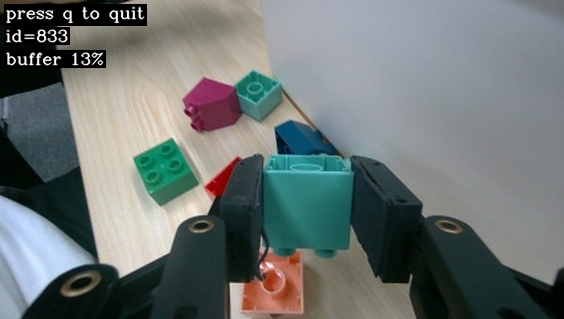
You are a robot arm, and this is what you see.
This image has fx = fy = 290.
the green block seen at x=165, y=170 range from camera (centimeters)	20.0
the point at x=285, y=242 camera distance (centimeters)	10.5
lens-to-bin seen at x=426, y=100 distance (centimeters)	11.0
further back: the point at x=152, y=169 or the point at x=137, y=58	point at x=137, y=58
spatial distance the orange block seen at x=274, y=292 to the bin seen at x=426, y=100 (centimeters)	11.3
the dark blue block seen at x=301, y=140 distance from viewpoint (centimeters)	19.1
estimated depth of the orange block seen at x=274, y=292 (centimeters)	14.4
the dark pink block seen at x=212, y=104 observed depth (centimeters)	22.1
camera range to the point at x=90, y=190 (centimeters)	21.6
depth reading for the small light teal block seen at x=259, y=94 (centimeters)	23.7
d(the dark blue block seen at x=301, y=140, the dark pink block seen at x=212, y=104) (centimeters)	7.8
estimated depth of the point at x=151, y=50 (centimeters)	31.7
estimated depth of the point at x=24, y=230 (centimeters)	23.3
